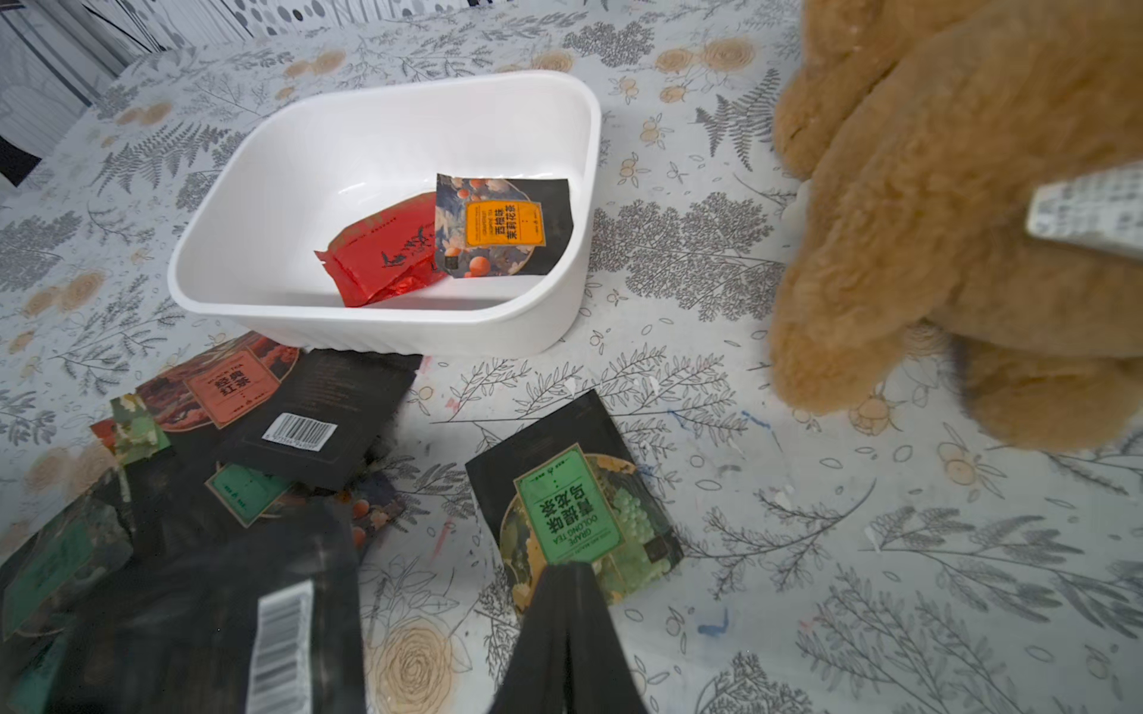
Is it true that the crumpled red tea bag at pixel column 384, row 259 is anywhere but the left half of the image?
no
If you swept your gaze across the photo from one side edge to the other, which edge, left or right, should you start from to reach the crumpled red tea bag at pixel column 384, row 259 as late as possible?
right
